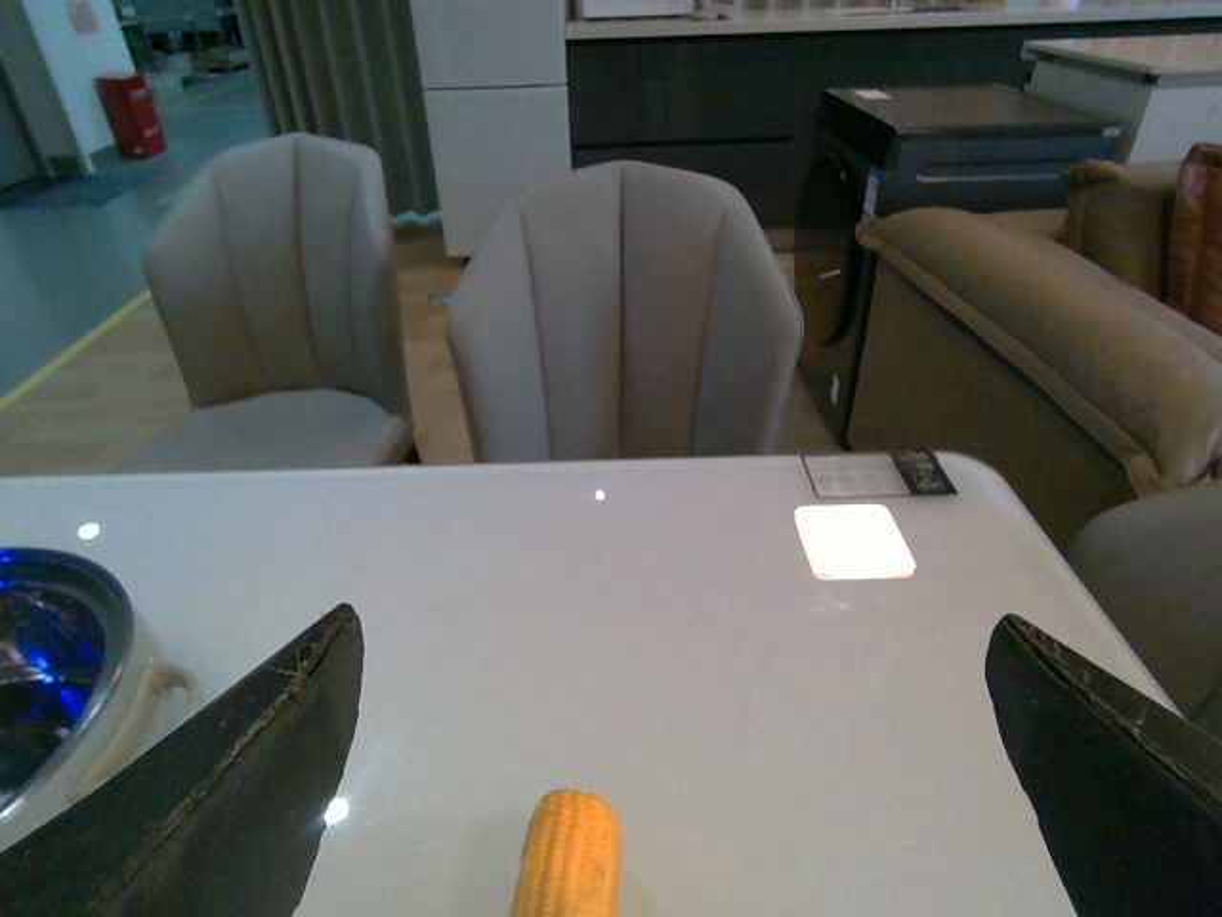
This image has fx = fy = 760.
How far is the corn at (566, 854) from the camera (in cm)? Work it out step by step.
True size ≈ 4.9 cm
Opposite edges: (522, 851), (619, 859)
Size in the image = √((619 - 522)² + (859 - 851)²) = 97 px
Depth = focal length × true size / size in the image = 760 × 4.9 / 97 = 38.4 cm
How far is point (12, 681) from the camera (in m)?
0.454
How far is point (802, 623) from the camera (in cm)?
59.6
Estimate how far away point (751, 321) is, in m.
0.996
